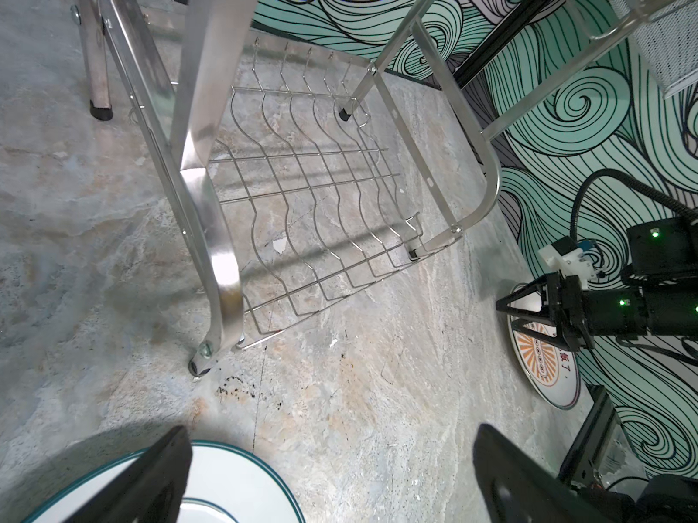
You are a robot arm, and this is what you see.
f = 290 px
Give me the depth of the spot at pixel 275,375. Report lengths in mm.
Close to 259 millimetres.
Is the spot at pixel 86,194 nearer than 160 millimetres to the camera or not? Return a boolean.
false
If I'm looking through this camera, how far away is the spot at pixel 356,293, in mm?
346 millimetres, roughly.
Pick the farther one: the spot at pixel 188,428 or the spot at pixel 262,301.
The more distant is the spot at pixel 262,301.
I'd like the distance from the camera to the spot at pixel 492,168. Report lengths in mm.
326 millimetres, roughly.
Estimate the true distance between the spot at pixel 275,375 and the spot at pixel 86,194. Report lengths in mm.
That's roughly 207 millimetres.
How far is it from the spot at pixel 188,428 over to the spot at pixel 262,301, in mm?
Somewhere around 110 millimetres.
